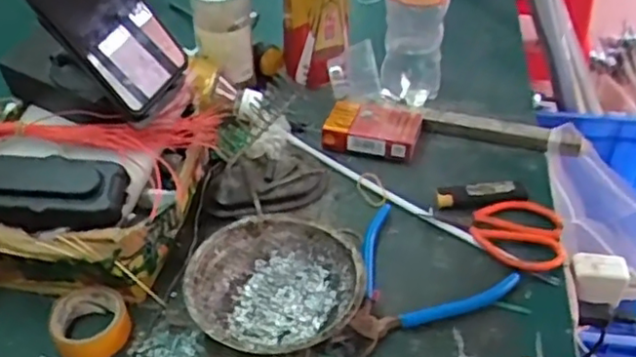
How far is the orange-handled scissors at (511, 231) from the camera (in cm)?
55.5
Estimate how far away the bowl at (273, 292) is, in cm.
48.4
